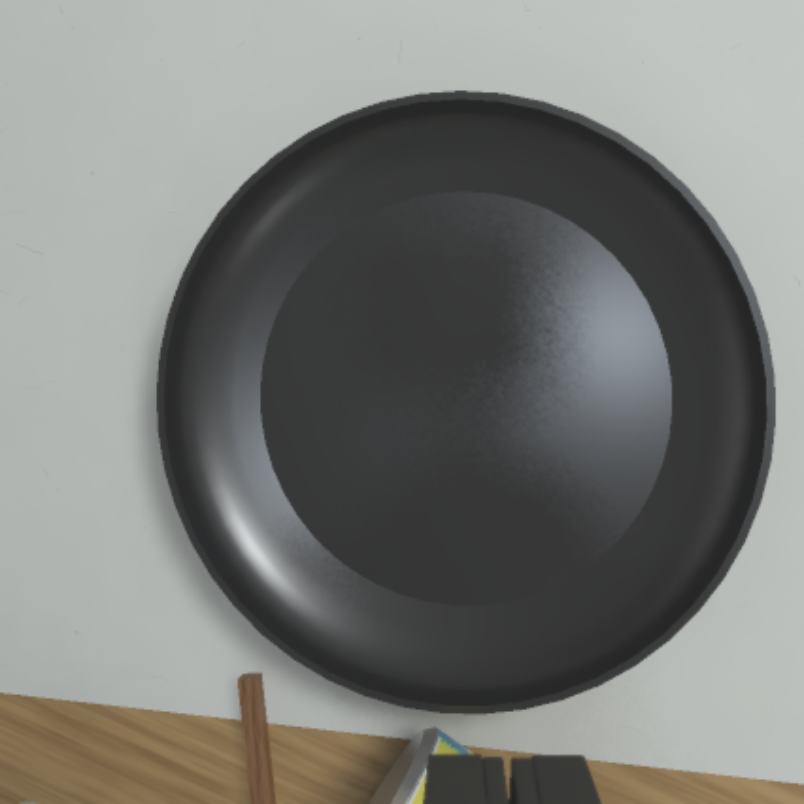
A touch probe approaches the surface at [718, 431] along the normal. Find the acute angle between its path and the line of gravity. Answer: 28°
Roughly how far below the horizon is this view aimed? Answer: 78°
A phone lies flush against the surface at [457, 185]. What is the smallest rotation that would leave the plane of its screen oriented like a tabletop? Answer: 17°
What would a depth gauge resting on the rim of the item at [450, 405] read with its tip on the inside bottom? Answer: 27 millimeters
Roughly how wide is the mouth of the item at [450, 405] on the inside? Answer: 244 millimeters
